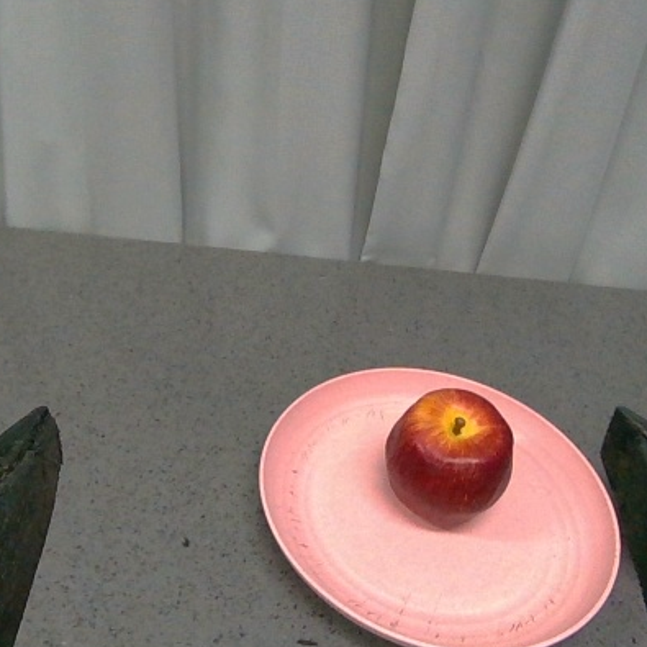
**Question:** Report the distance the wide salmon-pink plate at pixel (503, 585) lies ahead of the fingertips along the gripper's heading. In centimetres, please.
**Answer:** 17.7 centimetres.

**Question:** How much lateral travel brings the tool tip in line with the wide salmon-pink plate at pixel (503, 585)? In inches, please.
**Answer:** 5.3 inches to the right.

